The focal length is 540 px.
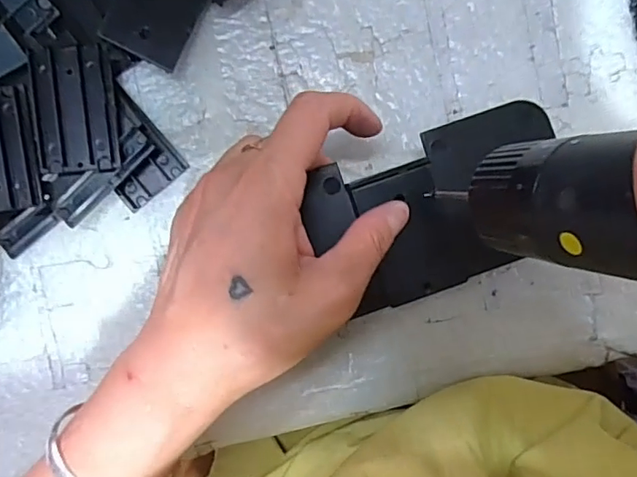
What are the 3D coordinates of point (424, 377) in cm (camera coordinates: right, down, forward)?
(5.4, 7.1, 26.7)

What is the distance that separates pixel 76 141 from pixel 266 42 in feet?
0.330

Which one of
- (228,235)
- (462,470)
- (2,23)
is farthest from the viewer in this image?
(2,23)

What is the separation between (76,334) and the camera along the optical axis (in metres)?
0.269

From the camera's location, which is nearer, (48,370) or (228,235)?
(228,235)

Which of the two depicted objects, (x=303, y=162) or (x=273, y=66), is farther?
(x=273, y=66)

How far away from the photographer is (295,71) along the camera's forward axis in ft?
0.898

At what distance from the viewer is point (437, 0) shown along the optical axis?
0.274 meters

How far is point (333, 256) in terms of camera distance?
0.680ft

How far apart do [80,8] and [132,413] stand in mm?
194

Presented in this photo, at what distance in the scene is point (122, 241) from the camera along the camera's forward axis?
0.886ft

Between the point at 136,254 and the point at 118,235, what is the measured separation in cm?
1.2

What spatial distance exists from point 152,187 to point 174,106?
0.136ft

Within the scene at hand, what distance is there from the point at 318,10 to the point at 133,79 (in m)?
0.097

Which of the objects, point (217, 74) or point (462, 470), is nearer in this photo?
point (462, 470)

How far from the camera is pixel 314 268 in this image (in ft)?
0.661

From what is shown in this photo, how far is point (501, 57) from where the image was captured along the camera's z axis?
0.900 feet

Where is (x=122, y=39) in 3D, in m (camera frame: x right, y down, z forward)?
(-0.089, -0.091, 0.259)

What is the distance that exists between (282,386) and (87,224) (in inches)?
4.87

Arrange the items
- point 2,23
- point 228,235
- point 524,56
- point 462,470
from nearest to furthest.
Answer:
point 462,470
point 228,235
point 2,23
point 524,56

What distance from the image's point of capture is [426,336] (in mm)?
268

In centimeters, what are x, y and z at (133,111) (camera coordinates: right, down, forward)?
(-8.8, -6.0, 26.6)

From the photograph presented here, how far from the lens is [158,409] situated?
188mm
